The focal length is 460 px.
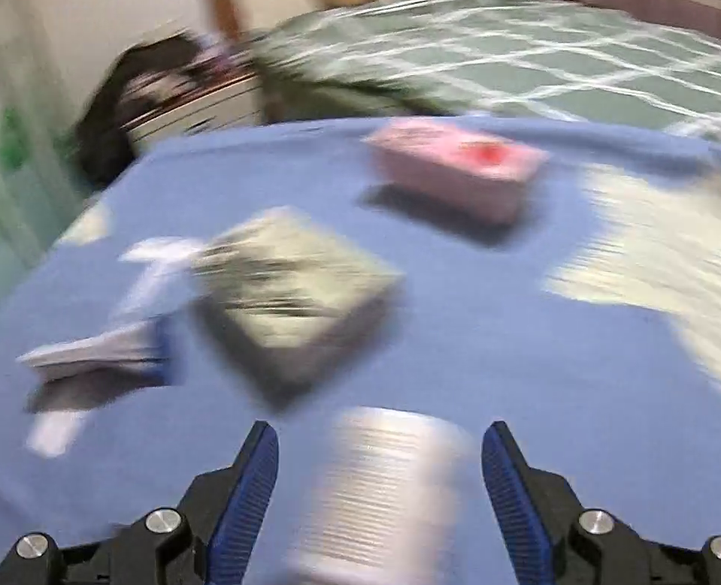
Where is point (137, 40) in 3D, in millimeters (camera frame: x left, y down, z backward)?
(1109, -1267, -1860)

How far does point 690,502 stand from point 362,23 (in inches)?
80.73

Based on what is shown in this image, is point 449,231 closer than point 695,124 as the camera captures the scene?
Yes

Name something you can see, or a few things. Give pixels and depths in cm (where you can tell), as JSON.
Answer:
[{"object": "wrapper", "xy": [106, 353], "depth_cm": 22.3}, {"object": "flat box", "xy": [294, 300]}, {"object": "ribbed bottle", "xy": [377, 526], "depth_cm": 11.2}, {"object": "bed", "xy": [534, 45], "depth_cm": 126.7}, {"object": "table", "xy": [534, 353], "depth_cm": 20.4}, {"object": "carton", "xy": [452, 173], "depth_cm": 27.9}]

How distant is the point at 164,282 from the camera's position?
0.306m

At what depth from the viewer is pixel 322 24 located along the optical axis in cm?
182.0

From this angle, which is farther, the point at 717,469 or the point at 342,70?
the point at 342,70

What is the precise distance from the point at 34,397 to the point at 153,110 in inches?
73.86

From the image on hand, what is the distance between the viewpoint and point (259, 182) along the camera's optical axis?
1.246ft

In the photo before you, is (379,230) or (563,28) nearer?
(379,230)

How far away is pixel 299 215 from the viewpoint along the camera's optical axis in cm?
33.0

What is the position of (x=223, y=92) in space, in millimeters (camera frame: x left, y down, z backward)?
(609, -892, -1860)

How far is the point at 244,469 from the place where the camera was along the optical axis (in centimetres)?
9.2

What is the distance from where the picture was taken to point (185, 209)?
37.6 centimetres

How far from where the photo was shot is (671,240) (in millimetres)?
239

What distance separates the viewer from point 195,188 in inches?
15.72

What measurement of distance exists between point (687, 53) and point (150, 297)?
1.772 meters

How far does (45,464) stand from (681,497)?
12.26 inches
